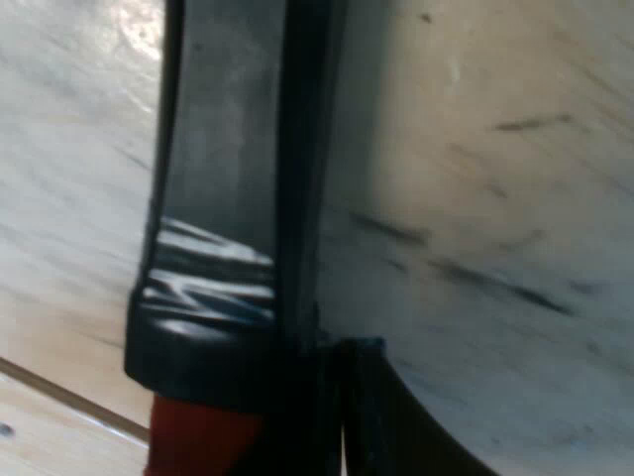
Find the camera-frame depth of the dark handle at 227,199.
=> About 8.2 cm.
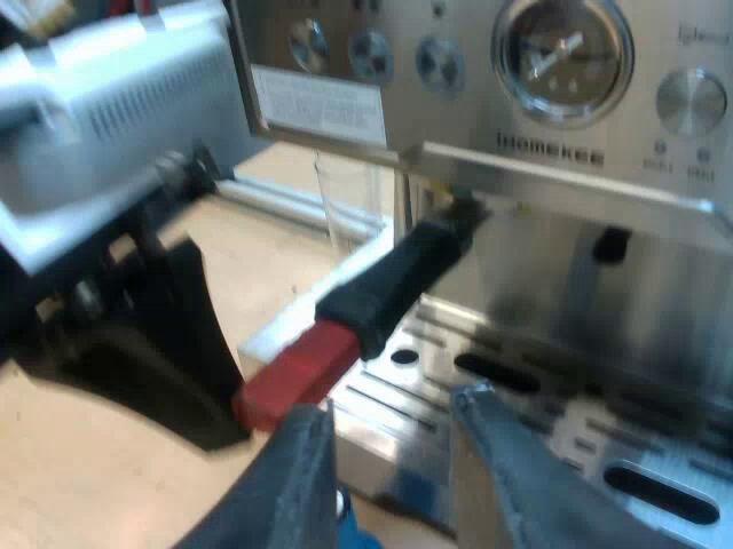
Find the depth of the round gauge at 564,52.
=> About 22.4 cm.
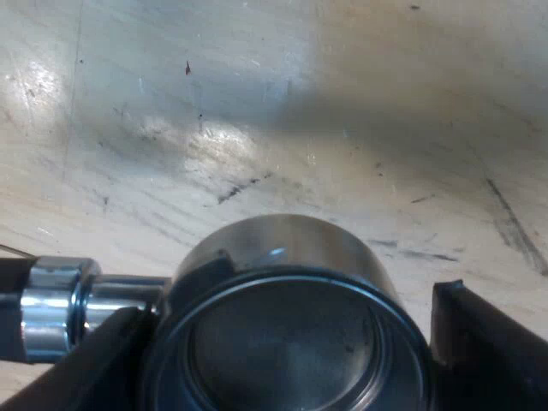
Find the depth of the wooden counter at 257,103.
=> About 24.5 cm.
